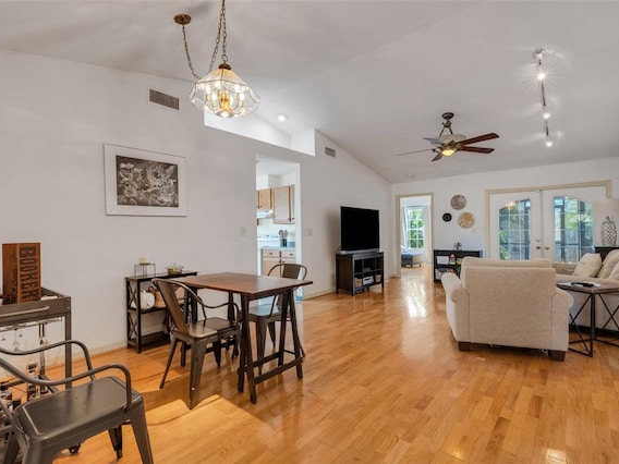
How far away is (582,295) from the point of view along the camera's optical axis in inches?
147

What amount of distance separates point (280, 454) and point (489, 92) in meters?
4.71

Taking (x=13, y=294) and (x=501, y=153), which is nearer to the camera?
(x=13, y=294)

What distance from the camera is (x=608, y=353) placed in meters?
3.19

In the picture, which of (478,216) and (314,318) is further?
(478,216)

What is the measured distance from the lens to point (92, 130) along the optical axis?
10.7 feet

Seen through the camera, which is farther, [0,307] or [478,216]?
[478,216]

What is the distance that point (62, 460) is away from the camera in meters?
1.77

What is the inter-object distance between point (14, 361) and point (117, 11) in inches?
108

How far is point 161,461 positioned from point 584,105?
599 cm

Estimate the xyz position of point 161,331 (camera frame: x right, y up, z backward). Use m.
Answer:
(-1.65, -1.11, -3.69)

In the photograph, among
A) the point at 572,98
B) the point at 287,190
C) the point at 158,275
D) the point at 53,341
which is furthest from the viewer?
the point at 287,190

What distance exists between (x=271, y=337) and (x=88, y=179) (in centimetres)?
237

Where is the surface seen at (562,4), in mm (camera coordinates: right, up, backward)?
(2239, 2010, -2986)

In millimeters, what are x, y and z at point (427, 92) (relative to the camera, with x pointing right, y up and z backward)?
(1590, 1886, -4516)

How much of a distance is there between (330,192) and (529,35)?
368 cm

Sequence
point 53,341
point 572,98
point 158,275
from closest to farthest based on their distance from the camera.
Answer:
point 53,341 → point 158,275 → point 572,98

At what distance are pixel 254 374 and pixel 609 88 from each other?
519cm

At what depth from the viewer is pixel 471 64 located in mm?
3914

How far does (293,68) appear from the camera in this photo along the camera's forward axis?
4033mm

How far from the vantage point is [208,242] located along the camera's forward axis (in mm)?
4256

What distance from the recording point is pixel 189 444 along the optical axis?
6.17 feet

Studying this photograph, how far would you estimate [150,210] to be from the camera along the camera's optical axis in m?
3.69
